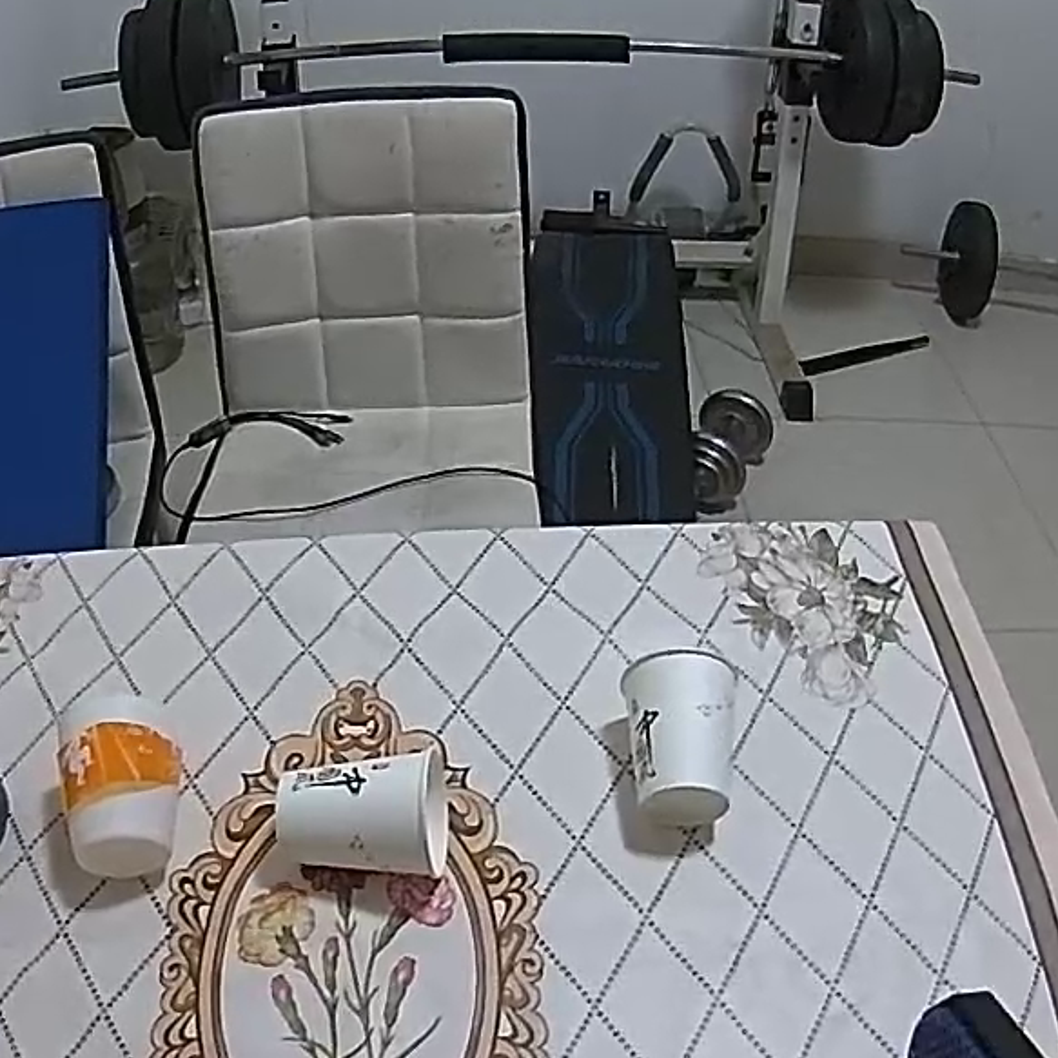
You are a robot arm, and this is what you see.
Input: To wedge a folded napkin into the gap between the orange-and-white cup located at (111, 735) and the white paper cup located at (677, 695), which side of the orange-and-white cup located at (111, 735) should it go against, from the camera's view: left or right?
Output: right
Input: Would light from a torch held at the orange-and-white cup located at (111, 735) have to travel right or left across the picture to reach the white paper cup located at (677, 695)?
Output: right
